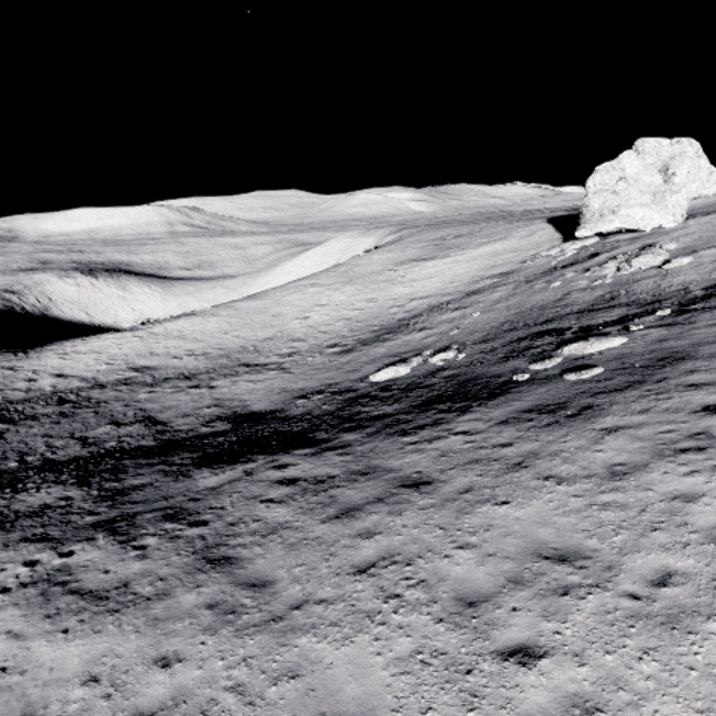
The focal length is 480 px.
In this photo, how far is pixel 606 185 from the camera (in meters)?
35.9

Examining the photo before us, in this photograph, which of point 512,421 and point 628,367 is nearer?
point 512,421

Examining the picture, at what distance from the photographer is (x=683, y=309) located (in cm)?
1805

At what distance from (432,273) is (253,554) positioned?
1515 inches

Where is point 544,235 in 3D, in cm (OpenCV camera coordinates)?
(1789, -1184, 4601)

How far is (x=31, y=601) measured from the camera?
11.5 meters

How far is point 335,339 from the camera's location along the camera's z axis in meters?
36.3

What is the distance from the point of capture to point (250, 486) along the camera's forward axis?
47.5 feet

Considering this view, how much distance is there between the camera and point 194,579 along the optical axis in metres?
10.7

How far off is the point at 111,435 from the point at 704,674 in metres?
24.7

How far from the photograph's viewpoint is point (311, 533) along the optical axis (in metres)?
11.0

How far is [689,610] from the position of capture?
6633 millimetres

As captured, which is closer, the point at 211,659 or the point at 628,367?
the point at 211,659

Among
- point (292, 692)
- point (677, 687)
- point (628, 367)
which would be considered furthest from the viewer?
point (628, 367)

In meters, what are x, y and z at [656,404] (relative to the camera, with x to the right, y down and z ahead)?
(7.11, 1.10, 11.54)

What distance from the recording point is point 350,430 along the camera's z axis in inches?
657

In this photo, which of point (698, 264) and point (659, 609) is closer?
point (659, 609)

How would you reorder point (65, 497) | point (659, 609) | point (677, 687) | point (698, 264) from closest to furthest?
point (677, 687), point (659, 609), point (65, 497), point (698, 264)

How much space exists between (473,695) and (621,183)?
3850 centimetres

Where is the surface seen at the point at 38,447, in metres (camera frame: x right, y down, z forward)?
(-15.59, 4.32, 23.94)

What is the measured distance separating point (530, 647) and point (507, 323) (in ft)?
64.8

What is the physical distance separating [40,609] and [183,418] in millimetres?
14289

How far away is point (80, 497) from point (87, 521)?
2.36 meters
